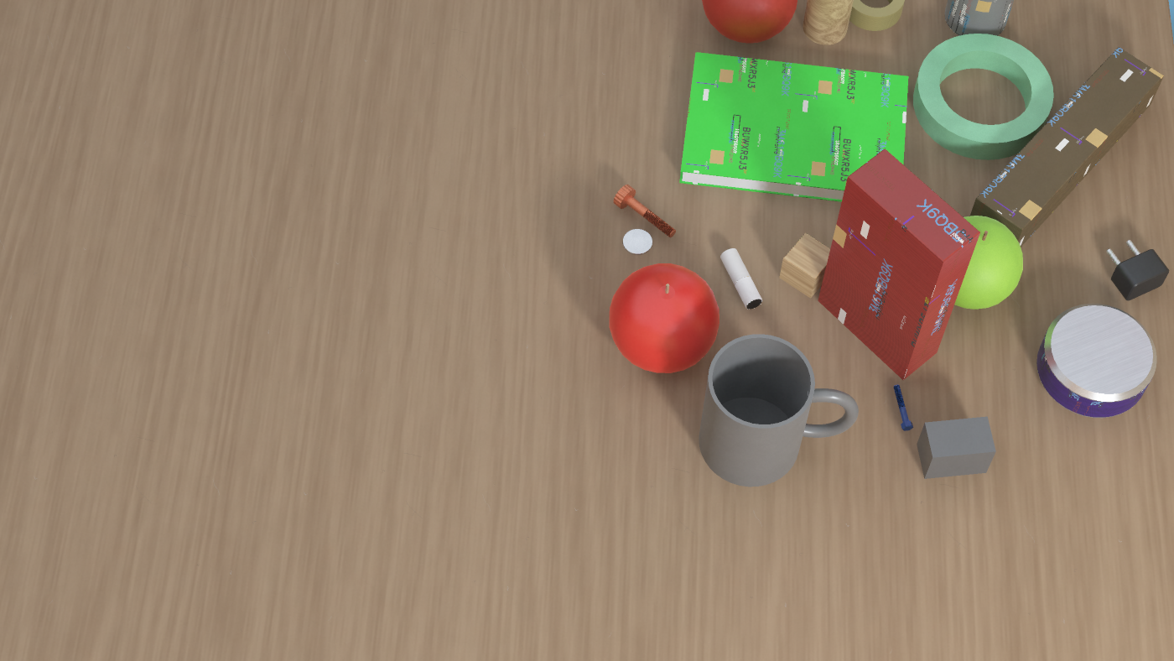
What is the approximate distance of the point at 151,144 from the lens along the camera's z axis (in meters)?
1.588

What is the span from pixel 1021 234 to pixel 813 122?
0.637 ft

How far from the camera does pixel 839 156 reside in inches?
61.96

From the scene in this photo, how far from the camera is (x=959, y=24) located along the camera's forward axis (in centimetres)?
164.3

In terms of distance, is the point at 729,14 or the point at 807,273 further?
the point at 729,14

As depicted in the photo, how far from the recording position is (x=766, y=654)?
4.529 ft

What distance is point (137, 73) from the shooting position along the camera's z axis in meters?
1.623

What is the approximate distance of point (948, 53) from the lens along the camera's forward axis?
1.619 meters

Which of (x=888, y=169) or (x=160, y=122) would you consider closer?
(x=888, y=169)

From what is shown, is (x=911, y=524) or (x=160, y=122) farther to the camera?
(x=160, y=122)

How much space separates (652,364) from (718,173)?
198mm

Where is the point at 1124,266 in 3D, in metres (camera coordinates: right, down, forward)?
(0.420, -0.050, 1.517)

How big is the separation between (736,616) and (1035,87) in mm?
526

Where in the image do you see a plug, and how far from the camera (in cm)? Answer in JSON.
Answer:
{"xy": [1138, 273], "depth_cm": 151.4}

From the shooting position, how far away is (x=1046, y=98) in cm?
159.8

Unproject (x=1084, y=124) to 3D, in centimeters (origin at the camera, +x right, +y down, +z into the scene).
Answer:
(40.1, -16.6, 156.4)

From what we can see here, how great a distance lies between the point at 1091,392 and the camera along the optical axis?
1451mm

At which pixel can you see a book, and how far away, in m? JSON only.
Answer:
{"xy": [788, 125], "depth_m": 1.588}

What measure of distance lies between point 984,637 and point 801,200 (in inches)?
15.31
